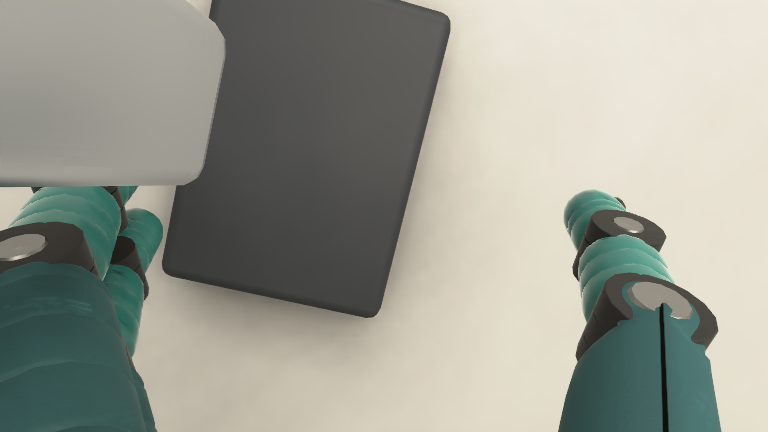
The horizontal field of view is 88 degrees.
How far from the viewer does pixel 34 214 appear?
7.5cm

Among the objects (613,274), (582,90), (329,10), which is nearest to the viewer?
(613,274)

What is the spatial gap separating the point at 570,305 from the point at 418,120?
13.4cm

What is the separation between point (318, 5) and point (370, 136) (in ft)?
0.19

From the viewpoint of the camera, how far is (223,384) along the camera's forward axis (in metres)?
0.21

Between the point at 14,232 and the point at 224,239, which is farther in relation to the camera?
the point at 224,239

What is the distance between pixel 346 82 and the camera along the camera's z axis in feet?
0.55

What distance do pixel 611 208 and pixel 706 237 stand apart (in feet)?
0.49

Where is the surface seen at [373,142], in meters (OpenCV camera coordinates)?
(-0.005, -0.032, 0.172)

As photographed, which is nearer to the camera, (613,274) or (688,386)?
(688,386)

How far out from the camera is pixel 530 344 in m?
0.22

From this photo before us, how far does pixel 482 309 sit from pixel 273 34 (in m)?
0.17

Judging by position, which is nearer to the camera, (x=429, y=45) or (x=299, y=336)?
(x=429, y=45)

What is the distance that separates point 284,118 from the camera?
0.552ft

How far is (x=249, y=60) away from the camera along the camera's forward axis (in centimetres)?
16.5

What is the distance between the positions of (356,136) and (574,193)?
121 millimetres

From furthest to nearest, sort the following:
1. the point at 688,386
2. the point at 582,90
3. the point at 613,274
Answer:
the point at 582,90 → the point at 613,274 → the point at 688,386

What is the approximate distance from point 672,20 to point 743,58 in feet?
0.14

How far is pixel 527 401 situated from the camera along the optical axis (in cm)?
22.4

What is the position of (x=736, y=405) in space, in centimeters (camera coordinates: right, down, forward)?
(20.5, 11.0, 23.2)

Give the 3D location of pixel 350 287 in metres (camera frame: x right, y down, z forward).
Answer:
(-0.015, 0.032, 0.179)

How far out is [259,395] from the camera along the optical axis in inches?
8.40

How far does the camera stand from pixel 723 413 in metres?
0.23
